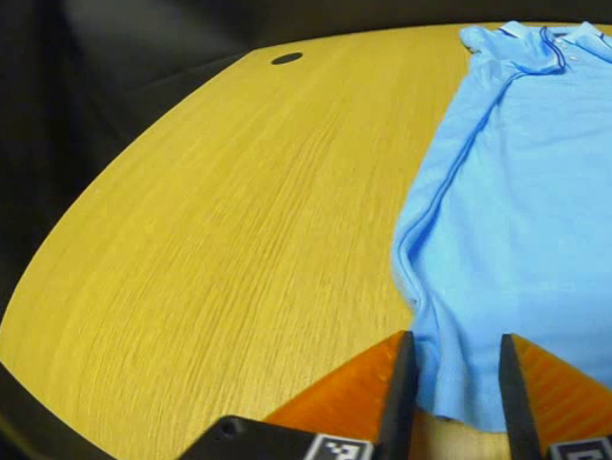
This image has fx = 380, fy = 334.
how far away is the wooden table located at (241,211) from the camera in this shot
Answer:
approx. 27.1 centimetres
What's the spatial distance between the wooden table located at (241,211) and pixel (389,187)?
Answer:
approx. 10.8 centimetres
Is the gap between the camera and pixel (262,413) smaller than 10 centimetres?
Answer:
no
